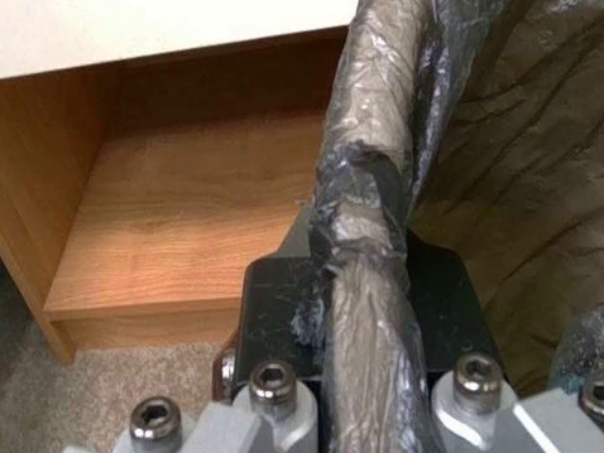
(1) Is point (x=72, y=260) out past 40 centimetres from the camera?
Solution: yep
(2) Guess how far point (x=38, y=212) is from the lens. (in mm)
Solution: 563 millimetres
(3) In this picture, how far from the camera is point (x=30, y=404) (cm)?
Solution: 58.6 centimetres
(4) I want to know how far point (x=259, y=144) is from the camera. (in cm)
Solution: 64.8 centimetres
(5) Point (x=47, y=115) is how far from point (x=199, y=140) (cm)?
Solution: 15.7 centimetres
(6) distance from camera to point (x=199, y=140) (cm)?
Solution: 66.2 centimetres
